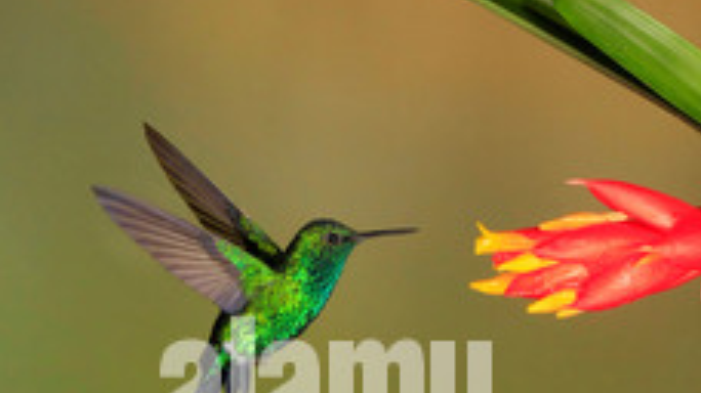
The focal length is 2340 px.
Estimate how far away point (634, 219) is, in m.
0.58
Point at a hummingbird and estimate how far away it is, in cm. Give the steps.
Location: (238, 265)
Edges: (93, 188), (308, 323)
Apparent span = √((308 - 93)² + (323 - 188)²) = 254 px
Actual span ≈ 7.7 cm
Distance = focal length · actual span / apparent span = 2340 · 7.7 / 254 = 70.9 cm
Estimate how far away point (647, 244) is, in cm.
58.2
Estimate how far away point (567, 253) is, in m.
0.58
